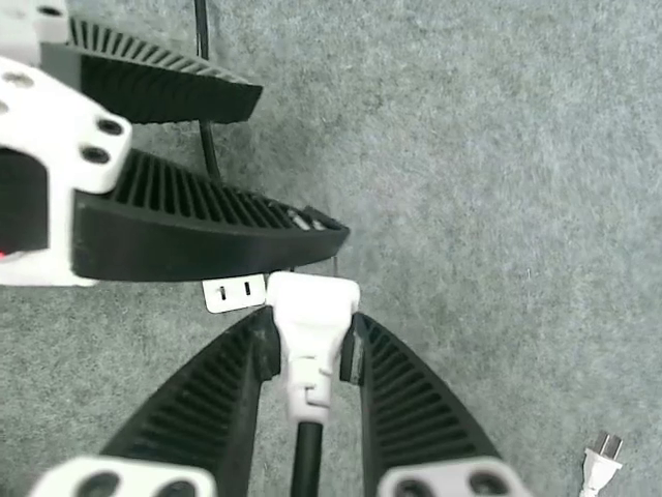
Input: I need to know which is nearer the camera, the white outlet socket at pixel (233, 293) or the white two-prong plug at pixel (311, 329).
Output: the white two-prong plug
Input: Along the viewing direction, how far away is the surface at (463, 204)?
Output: approximately 287 millimetres
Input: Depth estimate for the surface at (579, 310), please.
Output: approximately 314 millimetres
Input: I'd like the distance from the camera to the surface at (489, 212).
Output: approximately 292 millimetres
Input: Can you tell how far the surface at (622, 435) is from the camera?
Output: approximately 332 millimetres
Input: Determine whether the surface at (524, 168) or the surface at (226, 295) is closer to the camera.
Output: the surface at (226, 295)
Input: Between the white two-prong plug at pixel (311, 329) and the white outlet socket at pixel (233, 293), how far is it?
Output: approximately 136 millimetres
